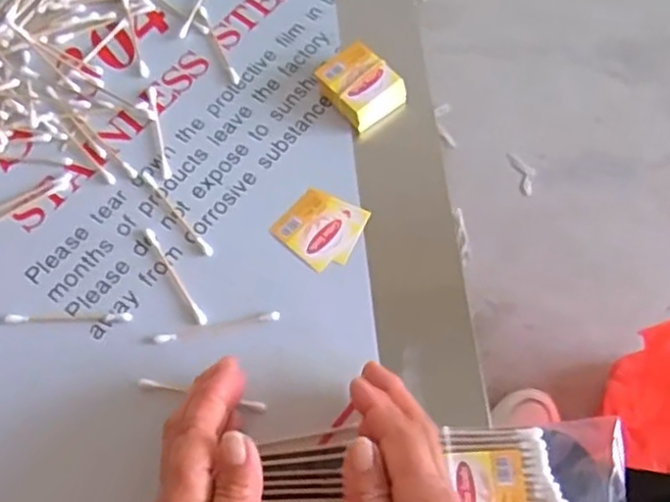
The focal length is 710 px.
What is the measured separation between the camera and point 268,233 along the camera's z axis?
0.443m

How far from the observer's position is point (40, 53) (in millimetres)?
499

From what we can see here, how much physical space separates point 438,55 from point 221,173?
66.6 centimetres

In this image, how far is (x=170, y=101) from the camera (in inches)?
19.13

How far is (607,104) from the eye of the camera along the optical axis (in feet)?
3.310

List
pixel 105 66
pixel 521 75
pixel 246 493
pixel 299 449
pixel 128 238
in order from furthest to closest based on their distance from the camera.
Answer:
pixel 521 75
pixel 105 66
pixel 128 238
pixel 299 449
pixel 246 493

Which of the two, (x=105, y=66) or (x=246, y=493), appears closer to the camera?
(x=246, y=493)

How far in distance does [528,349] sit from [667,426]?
0.257m

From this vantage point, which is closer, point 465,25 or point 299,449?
point 299,449

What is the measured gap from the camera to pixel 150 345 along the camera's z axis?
1.359ft

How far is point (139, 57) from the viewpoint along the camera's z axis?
0.499m

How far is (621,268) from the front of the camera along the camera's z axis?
2.972 ft

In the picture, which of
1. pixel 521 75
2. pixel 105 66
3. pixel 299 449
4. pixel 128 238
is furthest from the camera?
pixel 521 75

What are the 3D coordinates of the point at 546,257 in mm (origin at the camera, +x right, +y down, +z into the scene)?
(273, 8, 920)

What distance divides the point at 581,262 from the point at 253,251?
597 mm

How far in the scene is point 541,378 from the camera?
0.861 metres

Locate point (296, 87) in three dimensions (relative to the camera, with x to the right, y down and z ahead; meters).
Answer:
(-0.026, -0.112, 0.488)

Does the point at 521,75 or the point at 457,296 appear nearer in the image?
the point at 457,296

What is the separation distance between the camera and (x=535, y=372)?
86.7 cm

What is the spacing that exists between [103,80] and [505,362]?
59.1 centimetres

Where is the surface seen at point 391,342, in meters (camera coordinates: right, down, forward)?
(0.033, 0.053, 0.411)

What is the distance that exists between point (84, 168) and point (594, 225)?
0.687m

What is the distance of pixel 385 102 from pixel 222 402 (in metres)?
0.223
